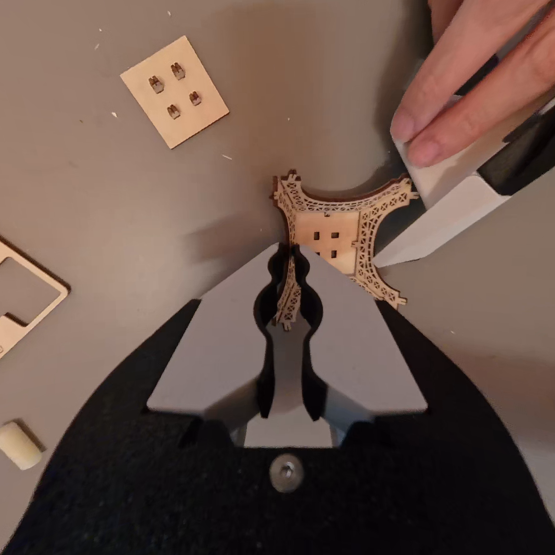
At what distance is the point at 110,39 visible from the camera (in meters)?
0.118

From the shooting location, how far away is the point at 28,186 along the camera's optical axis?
12.8 centimetres

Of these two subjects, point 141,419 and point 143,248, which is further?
point 143,248

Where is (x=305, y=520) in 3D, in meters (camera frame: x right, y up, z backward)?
(0.005, -0.038, -0.044)

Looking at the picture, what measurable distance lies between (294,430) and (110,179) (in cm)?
18.8

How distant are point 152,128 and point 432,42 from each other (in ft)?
0.472

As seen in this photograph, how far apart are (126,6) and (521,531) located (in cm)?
19.2

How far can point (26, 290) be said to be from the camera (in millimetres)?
141

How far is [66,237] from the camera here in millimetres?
137

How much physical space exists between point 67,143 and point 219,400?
129 mm

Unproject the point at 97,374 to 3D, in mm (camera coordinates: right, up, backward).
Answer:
(-98, -53, -161)

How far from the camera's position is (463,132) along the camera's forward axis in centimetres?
10.5

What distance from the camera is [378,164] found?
0.507 feet

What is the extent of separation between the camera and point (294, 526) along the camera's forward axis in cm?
4.4

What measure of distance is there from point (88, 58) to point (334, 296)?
136mm

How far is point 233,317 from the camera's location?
90 mm

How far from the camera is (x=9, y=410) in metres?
0.157

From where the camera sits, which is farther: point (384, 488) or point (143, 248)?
point (143, 248)

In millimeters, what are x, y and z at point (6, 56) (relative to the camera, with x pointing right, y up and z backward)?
(-103, 85, -114)

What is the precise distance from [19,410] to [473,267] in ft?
0.924
